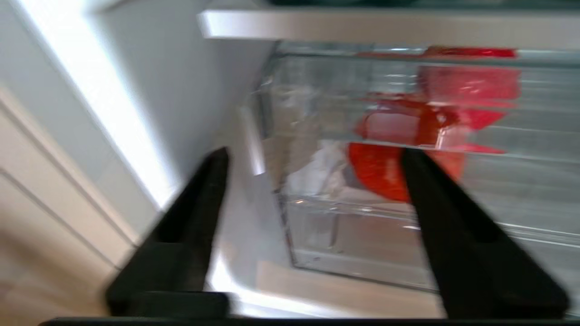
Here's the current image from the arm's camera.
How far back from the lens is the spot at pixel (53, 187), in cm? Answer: Approx. 18.4cm.
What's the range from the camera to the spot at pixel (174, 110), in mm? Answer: Approx. 101mm.
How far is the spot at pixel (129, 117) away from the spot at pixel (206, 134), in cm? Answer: Approx. 3.3cm.
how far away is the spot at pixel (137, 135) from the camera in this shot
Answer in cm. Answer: Approx. 9.3cm.
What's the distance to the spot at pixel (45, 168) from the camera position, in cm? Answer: Approx. 17.1cm.
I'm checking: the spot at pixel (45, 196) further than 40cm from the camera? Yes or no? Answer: No.
